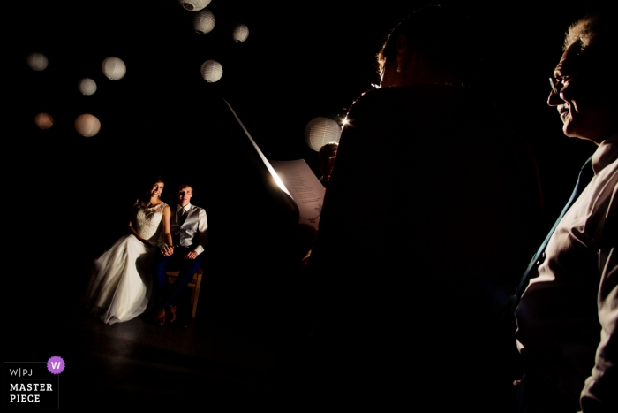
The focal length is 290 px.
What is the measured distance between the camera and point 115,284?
288 cm

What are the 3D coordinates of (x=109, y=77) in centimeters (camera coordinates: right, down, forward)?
(-267, -173, 388)

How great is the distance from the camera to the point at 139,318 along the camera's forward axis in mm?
2902

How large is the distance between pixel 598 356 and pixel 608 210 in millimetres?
269

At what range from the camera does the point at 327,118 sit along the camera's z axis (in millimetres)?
3365

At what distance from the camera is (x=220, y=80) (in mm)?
4762

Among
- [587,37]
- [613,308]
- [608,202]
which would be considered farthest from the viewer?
[587,37]

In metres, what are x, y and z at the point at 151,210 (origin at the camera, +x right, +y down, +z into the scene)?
(-1.84, 0.04, 3.38)

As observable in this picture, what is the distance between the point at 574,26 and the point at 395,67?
659 mm

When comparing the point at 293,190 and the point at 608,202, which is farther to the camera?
the point at 293,190

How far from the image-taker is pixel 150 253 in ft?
10.8

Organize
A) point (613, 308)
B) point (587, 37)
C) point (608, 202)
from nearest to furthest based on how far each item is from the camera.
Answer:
1. point (613, 308)
2. point (608, 202)
3. point (587, 37)

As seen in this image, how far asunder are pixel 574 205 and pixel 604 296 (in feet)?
1.11

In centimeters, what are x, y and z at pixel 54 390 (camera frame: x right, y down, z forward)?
(-145, 104, 164)

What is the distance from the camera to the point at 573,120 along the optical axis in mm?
811

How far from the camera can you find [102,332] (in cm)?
246

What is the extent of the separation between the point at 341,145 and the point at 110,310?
123 inches

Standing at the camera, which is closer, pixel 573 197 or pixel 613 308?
pixel 613 308

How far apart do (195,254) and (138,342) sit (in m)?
1.04

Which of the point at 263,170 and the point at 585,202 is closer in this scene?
the point at 263,170

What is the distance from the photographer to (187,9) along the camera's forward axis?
2984 mm

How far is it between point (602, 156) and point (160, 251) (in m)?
3.54

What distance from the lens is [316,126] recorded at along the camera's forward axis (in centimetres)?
341
